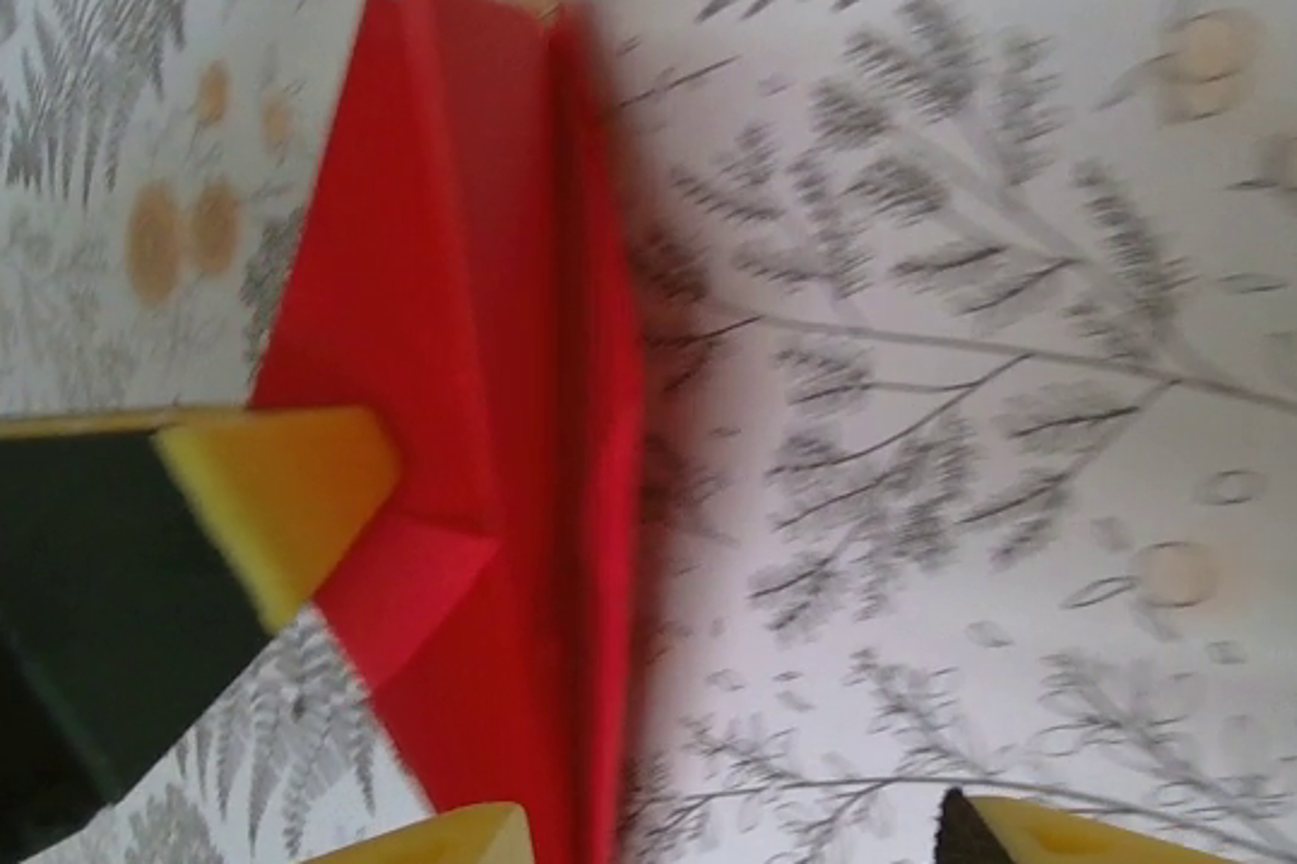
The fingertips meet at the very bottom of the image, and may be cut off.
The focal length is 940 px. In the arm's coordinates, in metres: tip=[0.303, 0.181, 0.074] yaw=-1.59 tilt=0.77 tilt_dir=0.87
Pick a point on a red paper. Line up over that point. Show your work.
Red paper: pixel (458, 302)
Spot straight below the gripper: (981, 717)
Error right in the image ≈ -0.073 m
Error up in the image ≈ 0.068 m
Image right, in the arm's axes = (cos(yaw), sin(yaw)) = (cos(-1.59), sin(-1.59)) = (-0.019, -1.000)
Image up, in the arm's axes = (-sin(yaw), cos(yaw)) = (1.000, -0.019)
Move = error right × image right + error up × image up = -0.073 × (-0.019, -1.000) + 0.068 × (1.000, -0.019) = (0.069, 0.072) m
Goal = tip + move = (0.303, 0.181) + (0.069, 0.072) = (0.372, 0.253) m
Distance to move = √(0.069² + 0.072²) = 0.100 m
Lined up to begin with (within 0.02 m)? 0.100 ≥ 0.02, so no
